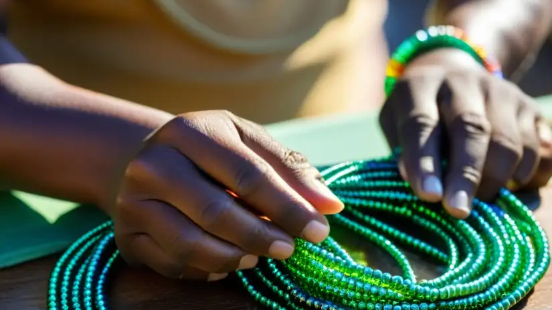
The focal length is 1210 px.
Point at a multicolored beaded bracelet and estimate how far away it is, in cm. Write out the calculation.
Pixel: (431, 43)
Edges: (391, 57), (482, 47)
Span in pixels = √((482 - 391)² + (57 - 47)²) = 92 px
Actual span ≈ 6.0 cm
Distance from the camera = focal length · actual span / span in pixels = 1210 · 6.0 / 92 = 78.9 cm
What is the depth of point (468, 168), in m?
0.663
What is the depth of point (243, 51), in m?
0.890
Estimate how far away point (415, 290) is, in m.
0.591
